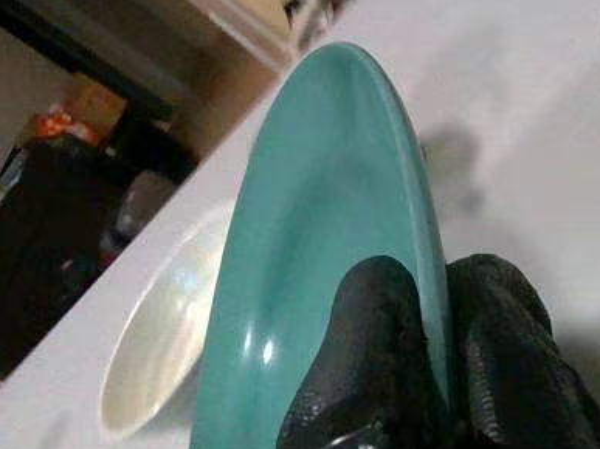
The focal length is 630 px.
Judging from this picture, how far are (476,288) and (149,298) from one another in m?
0.384

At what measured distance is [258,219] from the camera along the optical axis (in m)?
0.232

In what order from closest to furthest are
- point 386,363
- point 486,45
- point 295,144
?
point 386,363 < point 295,144 < point 486,45

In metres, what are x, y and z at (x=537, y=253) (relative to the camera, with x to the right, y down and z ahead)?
(0.090, 0.011, 0.232)

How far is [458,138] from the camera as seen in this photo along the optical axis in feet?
1.040

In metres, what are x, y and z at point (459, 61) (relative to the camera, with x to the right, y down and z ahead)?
(0.093, -0.096, 0.360)

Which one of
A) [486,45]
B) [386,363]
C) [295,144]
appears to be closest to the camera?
[386,363]

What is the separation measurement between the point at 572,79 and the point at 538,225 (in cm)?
7.4

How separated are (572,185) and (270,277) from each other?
121mm

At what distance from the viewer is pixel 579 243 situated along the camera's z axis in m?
0.217

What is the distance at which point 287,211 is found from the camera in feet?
0.718

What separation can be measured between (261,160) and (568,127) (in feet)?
0.428

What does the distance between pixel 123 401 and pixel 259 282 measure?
0.222 metres

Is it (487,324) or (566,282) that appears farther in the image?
(566,282)

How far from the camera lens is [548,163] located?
0.251 m

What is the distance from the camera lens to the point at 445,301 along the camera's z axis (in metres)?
0.075

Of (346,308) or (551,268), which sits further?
(551,268)

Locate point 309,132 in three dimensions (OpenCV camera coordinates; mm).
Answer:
(3, -28, 192)

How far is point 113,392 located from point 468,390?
0.388 meters

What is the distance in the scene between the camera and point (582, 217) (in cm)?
22.2

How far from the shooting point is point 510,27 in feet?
1.090

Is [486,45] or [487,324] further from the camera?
[486,45]

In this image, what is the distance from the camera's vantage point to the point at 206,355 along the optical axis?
0.248m
